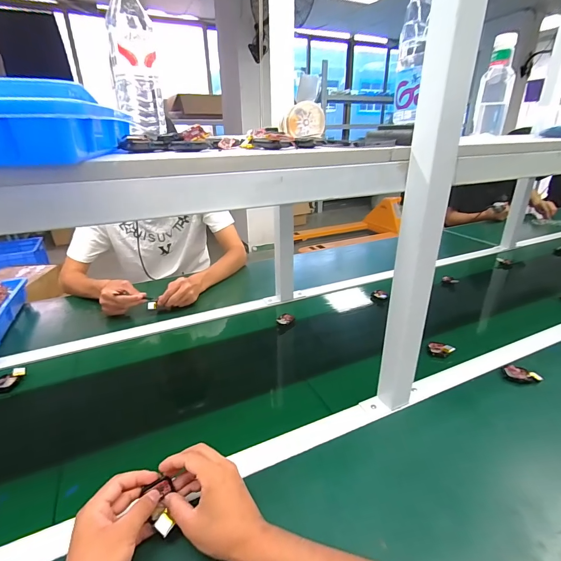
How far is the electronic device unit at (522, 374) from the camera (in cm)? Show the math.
Edges: (501, 369), (543, 380)
Physical span ≈ 8.3 cm
Span in pixels = √((543 - 501)² + (380 - 369)²) = 43 px
Focal length ≈ 330 px
Depth = focal length × physical span / span in pixels = 330 × 8.3 / 43 = 63.7 cm
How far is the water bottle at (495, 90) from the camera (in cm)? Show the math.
Edges: (509, 32), (485, 133)
Physical span ≈ 23.5 cm
Span in pixels = √((509 - 485)² + (133 - 32)²) = 104 px
Depth = focal length × physical span / span in pixels = 330 × 23.5 / 104 = 74.6 cm
